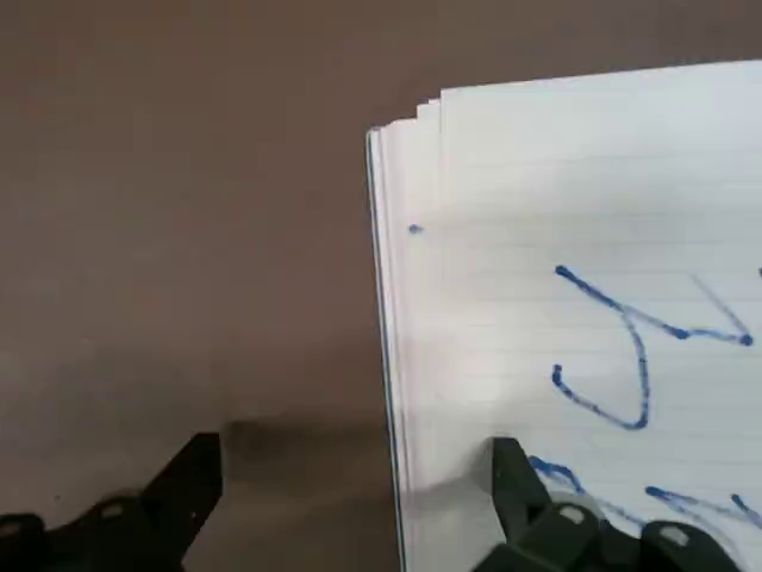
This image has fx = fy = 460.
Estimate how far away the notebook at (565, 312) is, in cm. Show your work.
Actual size ~ 12.4 cm
Opposite edges: (564, 79), (567, 492)
Apparent size = sqrt((567 - 564)**2 + (492 - 79)**2) = 413 px
Distance = focal length * actual size / apparent size = 460 * 12.4 / 413 = 13.8 cm
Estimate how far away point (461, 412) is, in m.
0.142
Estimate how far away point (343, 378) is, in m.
0.150
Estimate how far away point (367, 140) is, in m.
0.145
